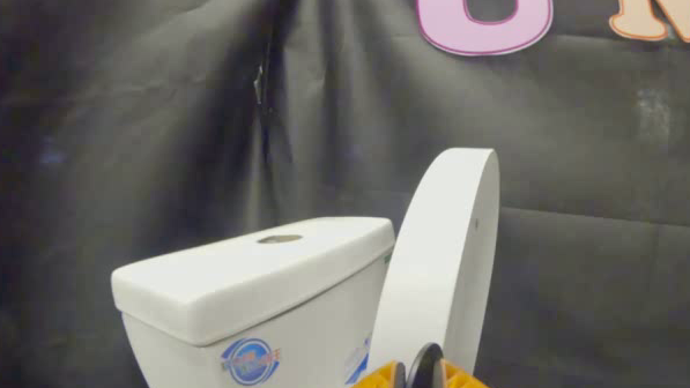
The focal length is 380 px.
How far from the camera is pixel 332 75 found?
766 millimetres

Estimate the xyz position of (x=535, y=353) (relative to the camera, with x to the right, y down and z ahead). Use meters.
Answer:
(0.370, 0.368, 0.622)

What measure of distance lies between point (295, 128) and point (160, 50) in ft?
1.044

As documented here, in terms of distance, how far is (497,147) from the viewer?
0.660 m

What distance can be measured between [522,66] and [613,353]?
67.5cm

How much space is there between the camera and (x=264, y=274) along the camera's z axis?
24.8cm

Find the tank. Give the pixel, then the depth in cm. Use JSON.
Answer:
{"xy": [253, 301], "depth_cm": 23.5}

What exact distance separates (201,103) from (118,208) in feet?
0.790

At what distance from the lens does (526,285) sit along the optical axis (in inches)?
24.91

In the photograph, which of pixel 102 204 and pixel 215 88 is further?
pixel 215 88

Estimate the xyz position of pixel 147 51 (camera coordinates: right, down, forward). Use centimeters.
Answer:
(-34.2, -27.4, 53.0)

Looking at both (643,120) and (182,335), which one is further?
(643,120)

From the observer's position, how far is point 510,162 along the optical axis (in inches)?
25.51

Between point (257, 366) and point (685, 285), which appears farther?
point (685, 285)

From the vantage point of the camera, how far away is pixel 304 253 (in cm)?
29.9

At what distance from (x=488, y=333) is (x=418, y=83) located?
0.604 meters

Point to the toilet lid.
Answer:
(442, 255)

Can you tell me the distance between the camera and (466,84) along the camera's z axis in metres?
0.686

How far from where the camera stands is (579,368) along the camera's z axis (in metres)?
0.570
